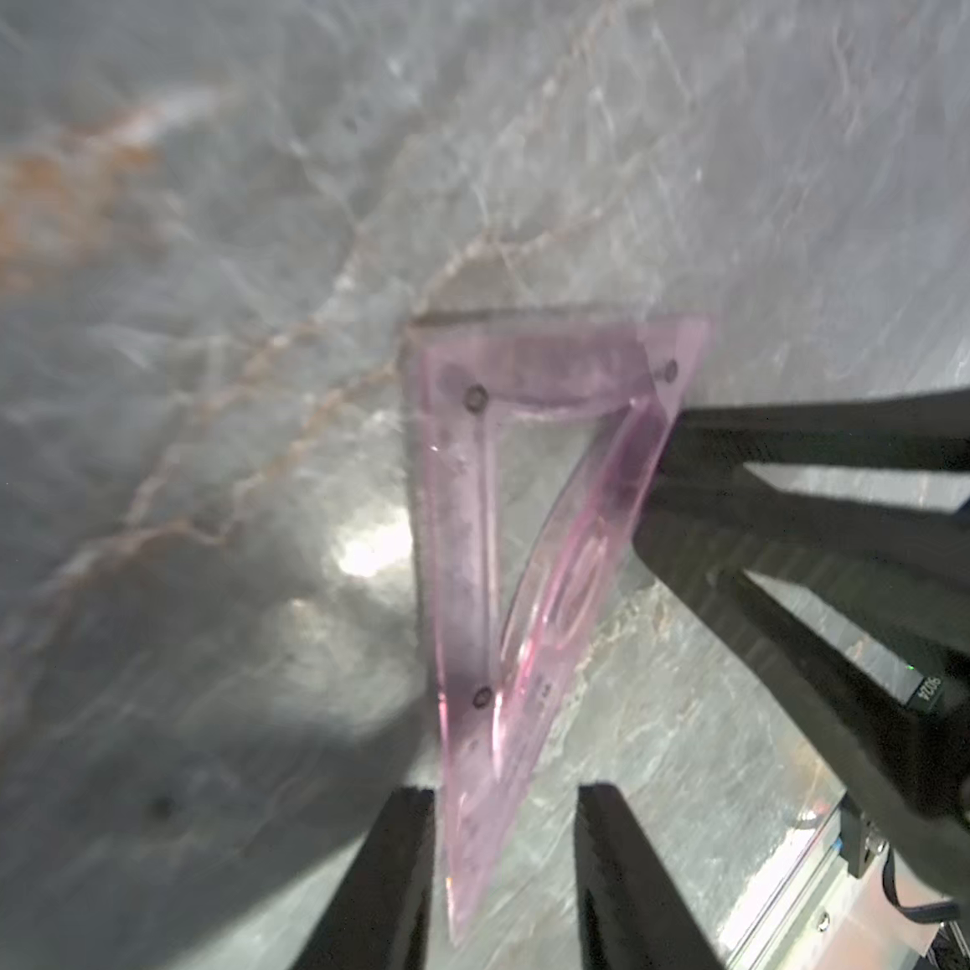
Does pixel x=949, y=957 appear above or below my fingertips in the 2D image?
below
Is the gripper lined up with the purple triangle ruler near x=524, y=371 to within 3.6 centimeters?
no
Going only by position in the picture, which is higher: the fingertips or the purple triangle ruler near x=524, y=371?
the purple triangle ruler near x=524, y=371
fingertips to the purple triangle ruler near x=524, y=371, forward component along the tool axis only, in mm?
approximately 27 millimeters
